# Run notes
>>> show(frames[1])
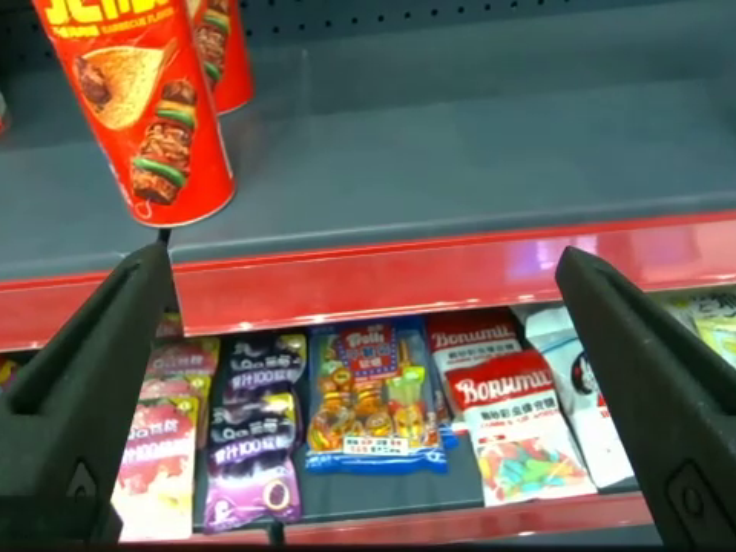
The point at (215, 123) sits 25.6 cm from the camera.
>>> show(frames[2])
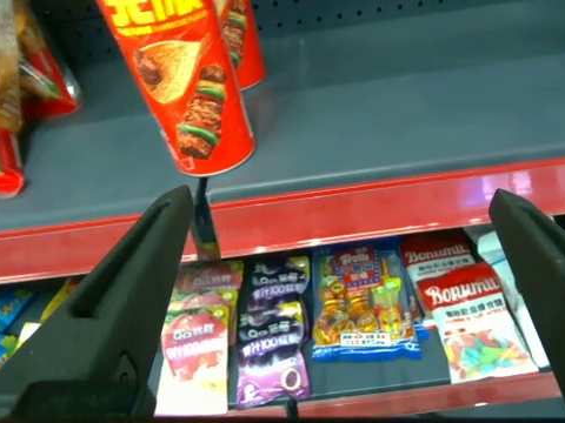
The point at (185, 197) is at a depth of 12.4 cm.
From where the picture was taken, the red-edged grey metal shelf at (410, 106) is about 31.1 cm away.
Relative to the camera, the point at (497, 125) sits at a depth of 27.2 cm.
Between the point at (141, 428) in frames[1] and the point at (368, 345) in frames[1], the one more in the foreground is the point at (141, 428) in frames[1].
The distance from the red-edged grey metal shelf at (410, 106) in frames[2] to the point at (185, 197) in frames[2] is 24.6 cm.
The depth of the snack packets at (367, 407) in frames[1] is 59.5 cm.
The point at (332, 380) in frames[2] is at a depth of 54.5 cm.
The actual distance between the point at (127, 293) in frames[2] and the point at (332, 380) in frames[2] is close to 52.3 cm.
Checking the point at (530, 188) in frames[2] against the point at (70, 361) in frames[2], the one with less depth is the point at (70, 361) in frames[2].
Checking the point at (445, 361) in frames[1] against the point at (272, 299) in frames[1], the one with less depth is the point at (272, 299) in frames[1].
